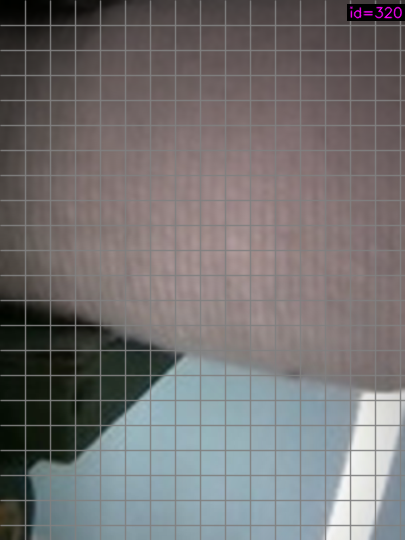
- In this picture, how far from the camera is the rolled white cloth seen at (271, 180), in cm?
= 6.8
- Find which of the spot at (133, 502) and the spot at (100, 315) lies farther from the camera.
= spot at (133, 502)
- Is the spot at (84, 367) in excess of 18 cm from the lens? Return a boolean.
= false
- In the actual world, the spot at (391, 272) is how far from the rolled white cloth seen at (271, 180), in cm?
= 1.1
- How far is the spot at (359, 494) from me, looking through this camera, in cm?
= 17.4
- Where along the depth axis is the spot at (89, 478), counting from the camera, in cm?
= 16.8
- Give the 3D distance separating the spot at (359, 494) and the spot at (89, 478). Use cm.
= 5.0
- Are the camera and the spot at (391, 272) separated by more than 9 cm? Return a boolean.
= false
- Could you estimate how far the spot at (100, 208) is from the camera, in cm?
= 7.3
